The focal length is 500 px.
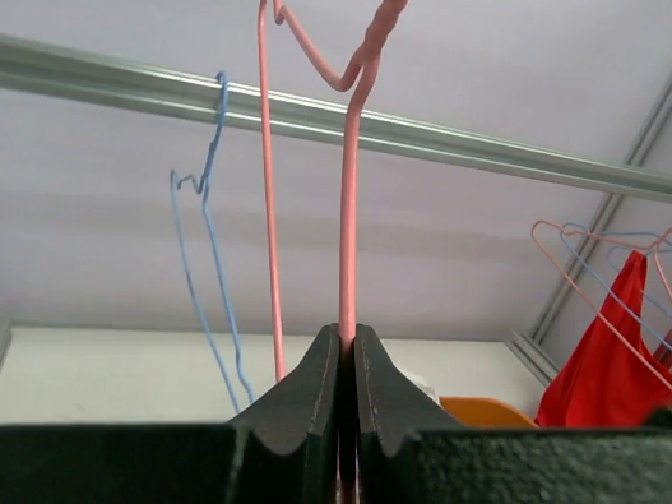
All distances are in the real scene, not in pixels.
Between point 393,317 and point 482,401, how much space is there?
1.317 feet

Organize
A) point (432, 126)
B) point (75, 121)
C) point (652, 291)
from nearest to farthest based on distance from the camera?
point (432, 126) → point (75, 121) → point (652, 291)

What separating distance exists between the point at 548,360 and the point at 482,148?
74.4cm

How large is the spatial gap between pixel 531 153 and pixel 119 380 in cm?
65.9

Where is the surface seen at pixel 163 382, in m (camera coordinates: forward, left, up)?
(0.784, 0.270, -0.205)

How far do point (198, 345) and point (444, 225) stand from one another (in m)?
0.514

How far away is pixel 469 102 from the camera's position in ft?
2.807

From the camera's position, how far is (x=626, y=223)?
3.395ft

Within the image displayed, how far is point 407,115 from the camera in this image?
2.747 ft

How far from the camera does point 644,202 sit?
100.3cm

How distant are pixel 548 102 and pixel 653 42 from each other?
0.222 m

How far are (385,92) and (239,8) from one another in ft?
0.820

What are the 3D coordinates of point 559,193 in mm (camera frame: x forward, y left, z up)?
(1020, -461, 121)

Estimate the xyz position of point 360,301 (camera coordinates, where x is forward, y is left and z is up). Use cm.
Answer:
(101.3, -5.0, -10.1)

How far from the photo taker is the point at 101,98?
14.53 inches

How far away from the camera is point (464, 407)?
667 mm

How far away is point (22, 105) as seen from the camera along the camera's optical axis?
69.1 centimetres

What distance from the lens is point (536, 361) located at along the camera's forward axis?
42.27 inches

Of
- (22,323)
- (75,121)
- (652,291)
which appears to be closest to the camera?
(75,121)

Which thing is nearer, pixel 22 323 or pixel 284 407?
pixel 284 407

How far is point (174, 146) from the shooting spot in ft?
2.525

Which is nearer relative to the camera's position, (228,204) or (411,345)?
(228,204)

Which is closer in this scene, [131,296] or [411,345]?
[131,296]
